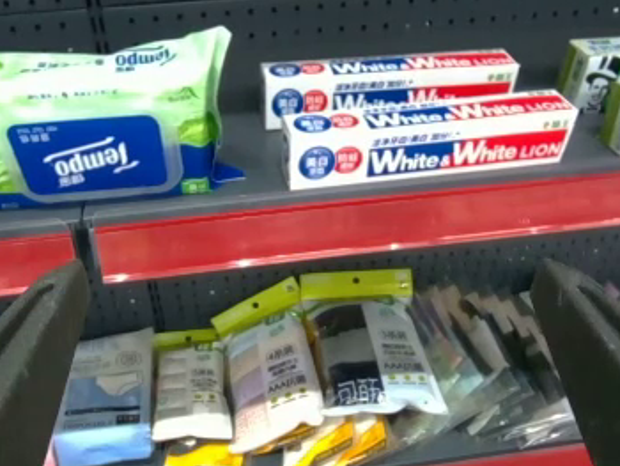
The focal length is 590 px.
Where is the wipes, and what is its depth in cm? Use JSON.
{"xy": [80, 114], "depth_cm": 36.2}
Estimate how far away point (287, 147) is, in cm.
40.1
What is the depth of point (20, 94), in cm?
35.4
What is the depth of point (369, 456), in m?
0.680
